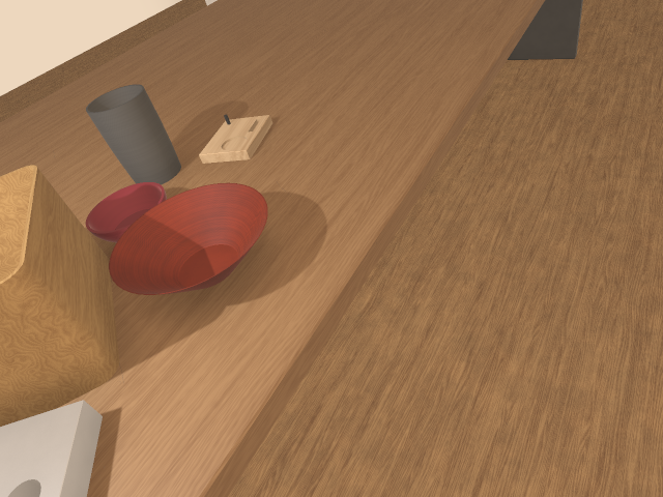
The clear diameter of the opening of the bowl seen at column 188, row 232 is 16 centimeters.
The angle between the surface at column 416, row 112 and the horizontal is 0°.
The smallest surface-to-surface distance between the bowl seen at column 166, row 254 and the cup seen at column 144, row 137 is 14 centimeters.
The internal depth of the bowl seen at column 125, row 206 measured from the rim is 3 centimeters.
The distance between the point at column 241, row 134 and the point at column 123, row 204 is 19 centimeters.
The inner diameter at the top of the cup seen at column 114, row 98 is 7 centimeters.
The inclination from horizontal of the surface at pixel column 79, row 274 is 90°.
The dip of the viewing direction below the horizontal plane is 41°.
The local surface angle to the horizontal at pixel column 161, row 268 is 44°.
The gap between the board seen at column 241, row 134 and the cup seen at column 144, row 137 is 3 centimeters.
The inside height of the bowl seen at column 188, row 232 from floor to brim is 5 centimeters.
